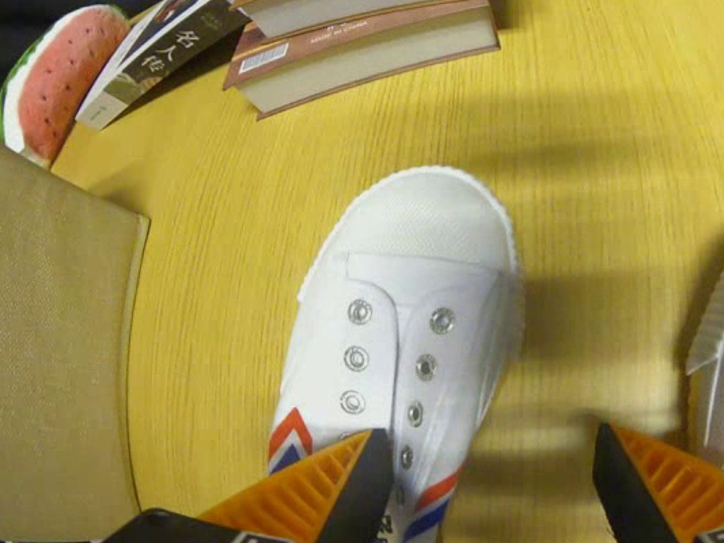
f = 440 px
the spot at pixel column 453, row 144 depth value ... 224 mm
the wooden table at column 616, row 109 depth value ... 189 mm
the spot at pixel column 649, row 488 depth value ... 83 mm
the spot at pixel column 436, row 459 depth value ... 136 mm
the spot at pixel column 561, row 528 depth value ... 146 mm
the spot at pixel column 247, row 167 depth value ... 289 mm
